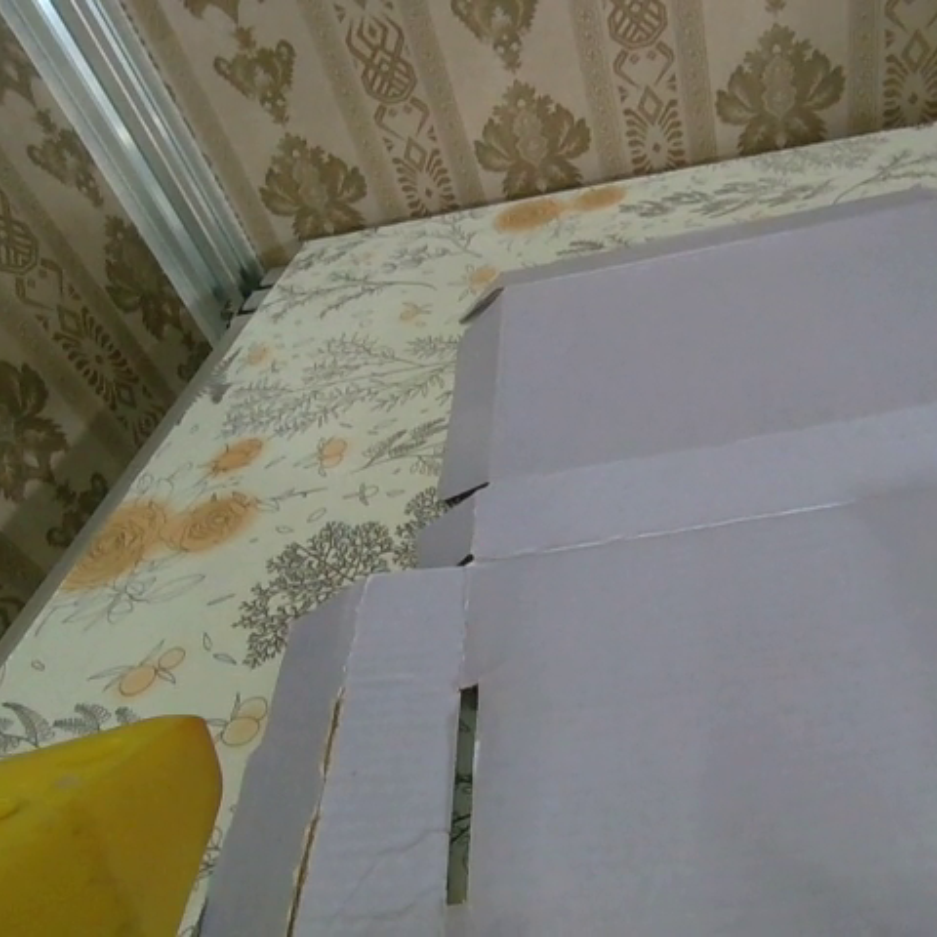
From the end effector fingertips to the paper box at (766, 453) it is 166 millimetres.
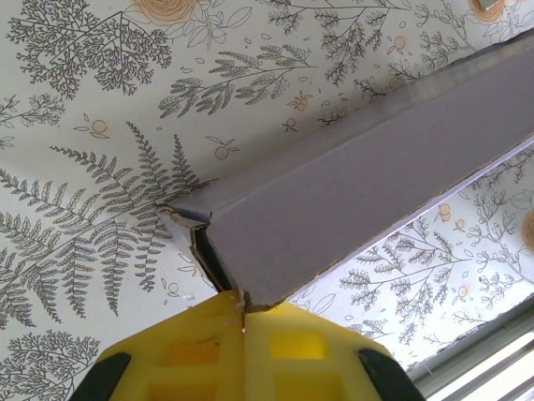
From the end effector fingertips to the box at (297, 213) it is 29 millimetres.
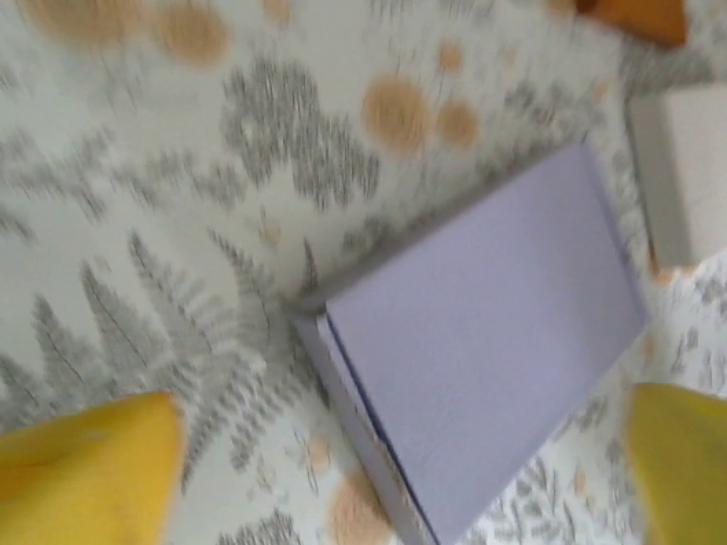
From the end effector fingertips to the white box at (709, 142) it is 405 millimetres.
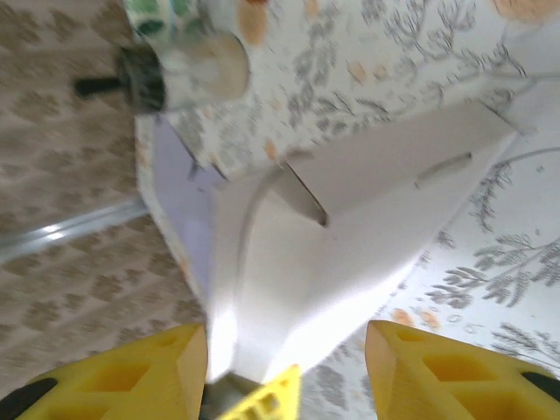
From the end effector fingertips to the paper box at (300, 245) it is 37 millimetres.
